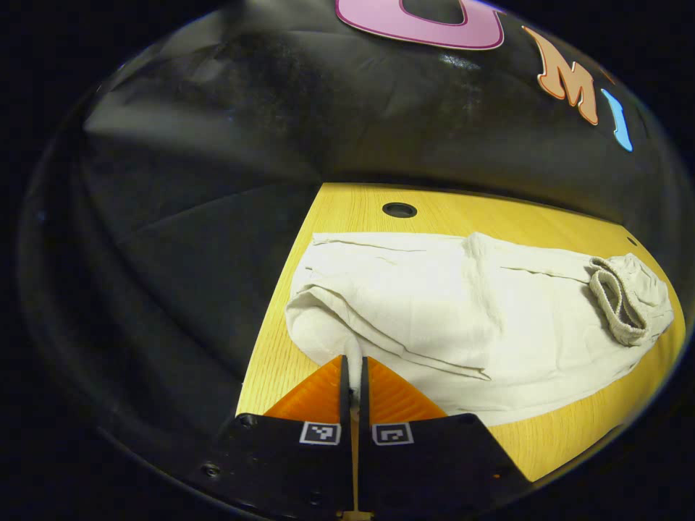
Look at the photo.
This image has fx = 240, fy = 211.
What's the 3D distance pixel <541, 302> to pixel <436, 178> (cm)?
33.2 cm.
What's the 3D distance pixel <423, 336> to pixel <287, 276> (cm)?
15.1 cm.
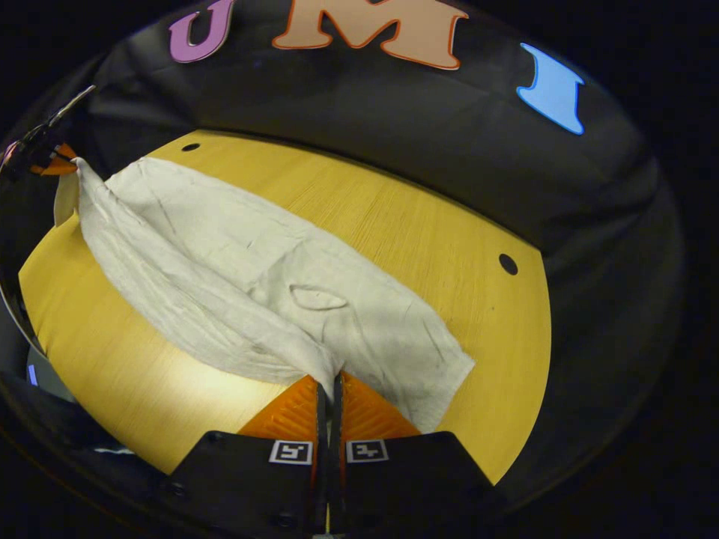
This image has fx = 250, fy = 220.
What's the 3D distance pixel <317, 328> to pixel <432, 272> (cm)?
21.5 cm.
What's the 3D distance pixel <336, 228> to pixel <313, 319> (cm)?
18.0 cm.
